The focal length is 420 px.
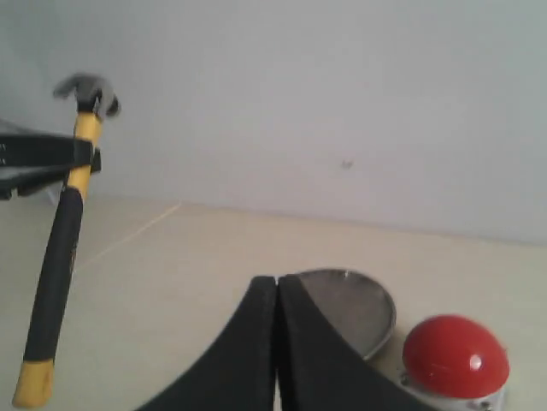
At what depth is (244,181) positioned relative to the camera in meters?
0.900

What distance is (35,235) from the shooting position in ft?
3.851

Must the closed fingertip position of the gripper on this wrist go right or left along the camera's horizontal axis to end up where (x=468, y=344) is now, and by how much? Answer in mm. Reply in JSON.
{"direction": "right", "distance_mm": 175}

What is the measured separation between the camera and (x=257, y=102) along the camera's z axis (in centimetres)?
76.6

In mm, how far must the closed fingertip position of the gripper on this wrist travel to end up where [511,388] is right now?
394

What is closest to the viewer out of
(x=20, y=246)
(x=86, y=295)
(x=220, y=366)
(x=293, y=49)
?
(x=220, y=366)

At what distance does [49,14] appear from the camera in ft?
3.265

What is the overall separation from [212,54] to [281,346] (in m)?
0.738

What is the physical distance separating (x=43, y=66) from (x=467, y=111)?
105.9cm

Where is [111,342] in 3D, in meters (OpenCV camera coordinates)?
(-0.241, 0.231, 0.639)

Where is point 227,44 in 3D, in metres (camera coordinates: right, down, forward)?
(-0.078, -0.252, 0.741)

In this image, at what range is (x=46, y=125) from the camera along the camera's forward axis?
130.2 cm

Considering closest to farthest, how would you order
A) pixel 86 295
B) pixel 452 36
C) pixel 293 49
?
pixel 452 36 → pixel 293 49 → pixel 86 295

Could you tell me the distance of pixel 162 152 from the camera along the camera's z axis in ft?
3.350

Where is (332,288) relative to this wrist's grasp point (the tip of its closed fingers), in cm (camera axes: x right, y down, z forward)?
(8.5, 11.0, 49.1)

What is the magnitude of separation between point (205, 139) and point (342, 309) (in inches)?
19.31

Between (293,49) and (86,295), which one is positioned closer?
(293,49)

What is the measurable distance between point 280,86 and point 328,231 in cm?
27.5

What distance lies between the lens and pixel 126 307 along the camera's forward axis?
2.358ft

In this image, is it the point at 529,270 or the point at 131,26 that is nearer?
the point at 529,270

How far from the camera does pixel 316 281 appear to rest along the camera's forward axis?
622 mm

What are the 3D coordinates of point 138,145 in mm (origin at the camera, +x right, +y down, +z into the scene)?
(-338, -109, 1067)

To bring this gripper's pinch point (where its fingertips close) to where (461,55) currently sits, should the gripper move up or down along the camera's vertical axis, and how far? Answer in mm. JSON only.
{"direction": "up", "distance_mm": 201}

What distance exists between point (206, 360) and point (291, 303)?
1.08 inches

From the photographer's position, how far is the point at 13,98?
1.346 metres

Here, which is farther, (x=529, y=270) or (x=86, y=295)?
(x=86, y=295)

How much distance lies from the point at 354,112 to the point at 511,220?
0.271 metres
